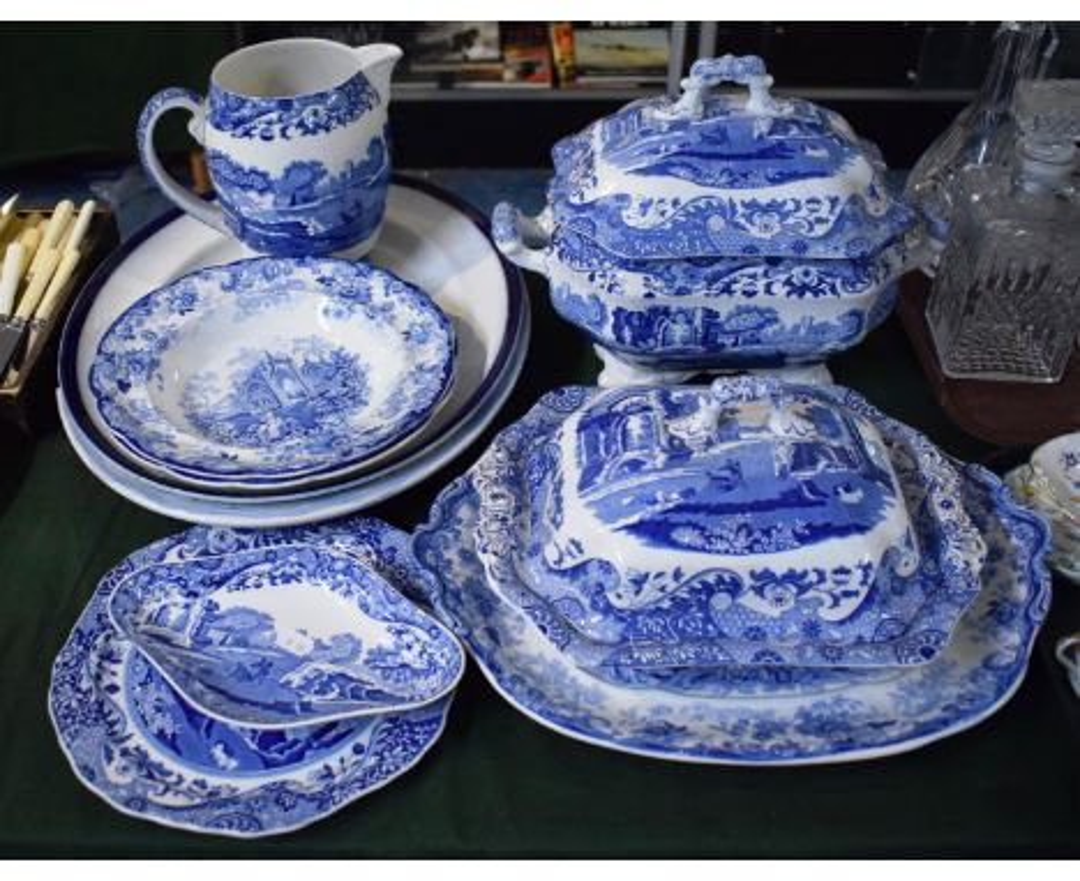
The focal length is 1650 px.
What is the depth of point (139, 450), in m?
1.167
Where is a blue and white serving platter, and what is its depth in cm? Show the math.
Pixel: (760, 702)
Edge pixels: (474, 656), (1023, 660)
Span in pixels = √((1023 − 474)² + (660 − 656)²) = 549 px
Physical span ≈ 34.9 cm
Distance = focal length × physical span / span in pixels = 1650 × 34.9 / 549 = 104.9 cm
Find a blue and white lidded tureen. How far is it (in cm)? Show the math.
Pixel: (725, 531)
Edge pixels: (481, 508), (984, 550)
Span in pixels = √((984 − 481)² + (550 − 508)²) = 505 px
Physical span ≈ 31.9 cm
Distance = focal length × physical span / span in pixels = 1650 × 31.9 / 505 = 104.2 cm
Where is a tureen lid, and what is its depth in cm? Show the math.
Pixel: (730, 485)
Edge pixels: (559, 467), (905, 508)
Span in pixels = √((905 − 559)² + (508 − 467)²) = 348 px
Physical span ≈ 22.1 cm
Distance = focal length × physical span / span in pixels = 1650 × 22.1 / 348 = 104.8 cm
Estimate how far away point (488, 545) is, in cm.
107.9
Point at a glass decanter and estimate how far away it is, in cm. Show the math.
Pixel: (977, 127)
Edge pixels: (924, 268), (1039, 21)
Span in pixels = √((1039 − 924)² + (268 − 21)²) = 272 px
Physical span ≈ 23.7 cm
Distance = focal length × physical span / span in pixels = 1650 × 23.7 / 272 = 143.8 cm
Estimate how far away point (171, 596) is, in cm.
113.2
